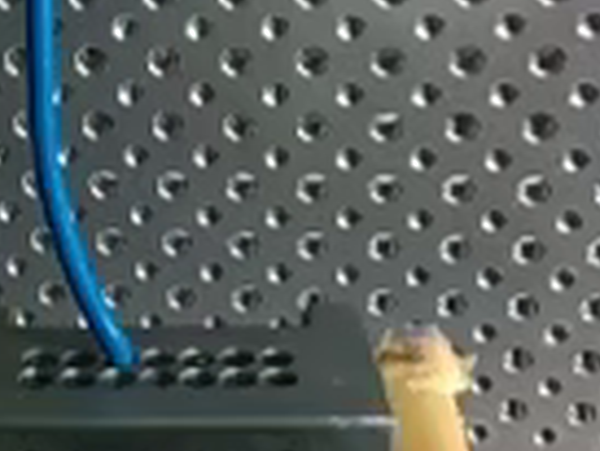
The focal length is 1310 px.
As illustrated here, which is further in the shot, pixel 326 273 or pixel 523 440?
pixel 523 440

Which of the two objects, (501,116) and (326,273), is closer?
(501,116)

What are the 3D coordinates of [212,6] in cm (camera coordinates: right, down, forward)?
(-2.3, -5.7, 34.3)

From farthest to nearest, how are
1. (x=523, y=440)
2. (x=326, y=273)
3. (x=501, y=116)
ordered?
1. (x=523, y=440)
2. (x=326, y=273)
3. (x=501, y=116)

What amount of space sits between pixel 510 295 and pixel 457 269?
0.058ft

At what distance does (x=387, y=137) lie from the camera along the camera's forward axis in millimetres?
365

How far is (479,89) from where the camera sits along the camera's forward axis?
35.4cm

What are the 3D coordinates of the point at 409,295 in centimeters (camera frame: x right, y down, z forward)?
(3.2, 2.0, 39.3)

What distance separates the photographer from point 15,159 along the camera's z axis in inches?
14.62

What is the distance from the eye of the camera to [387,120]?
0.365 m

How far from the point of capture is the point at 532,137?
0.363m

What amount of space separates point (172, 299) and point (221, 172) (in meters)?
0.050

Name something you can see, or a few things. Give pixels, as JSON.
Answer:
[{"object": "black connector block", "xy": [155, 440]}]

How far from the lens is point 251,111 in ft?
1.181

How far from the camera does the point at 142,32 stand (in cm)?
34.8

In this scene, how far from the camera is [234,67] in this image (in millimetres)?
355

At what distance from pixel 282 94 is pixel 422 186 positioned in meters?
0.047

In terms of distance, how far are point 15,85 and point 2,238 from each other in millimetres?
53
